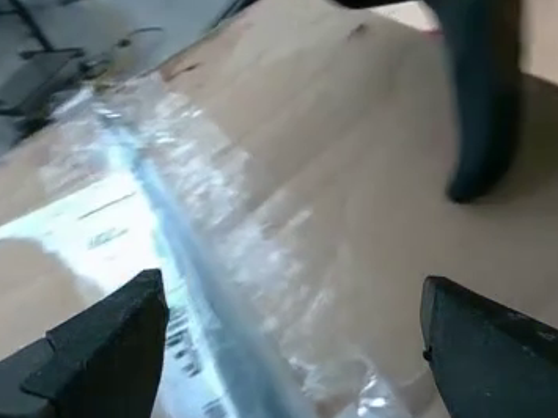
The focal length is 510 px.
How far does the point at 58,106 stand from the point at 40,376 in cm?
278.5

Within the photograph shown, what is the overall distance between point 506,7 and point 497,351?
87mm

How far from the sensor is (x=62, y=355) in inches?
2.63

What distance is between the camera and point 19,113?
8.124 ft

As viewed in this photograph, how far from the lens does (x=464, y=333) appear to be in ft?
0.292

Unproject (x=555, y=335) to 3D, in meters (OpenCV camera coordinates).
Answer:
(0.042, 0.019, 0.079)

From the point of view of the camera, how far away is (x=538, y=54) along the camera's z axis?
363mm

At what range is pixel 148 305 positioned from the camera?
3.53 inches

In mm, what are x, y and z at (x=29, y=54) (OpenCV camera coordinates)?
(-1519, -940, 2984)

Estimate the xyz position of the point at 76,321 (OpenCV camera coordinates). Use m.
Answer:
(-0.032, 0.018, 0.079)

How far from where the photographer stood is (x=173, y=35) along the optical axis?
271.4 centimetres

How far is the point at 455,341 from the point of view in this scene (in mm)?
92

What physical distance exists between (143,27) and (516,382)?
10.405ft

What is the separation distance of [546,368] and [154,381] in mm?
65

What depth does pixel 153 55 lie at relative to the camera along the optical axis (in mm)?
2628

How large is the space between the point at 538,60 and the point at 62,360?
37.9 cm

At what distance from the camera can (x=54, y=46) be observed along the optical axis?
3.044 meters
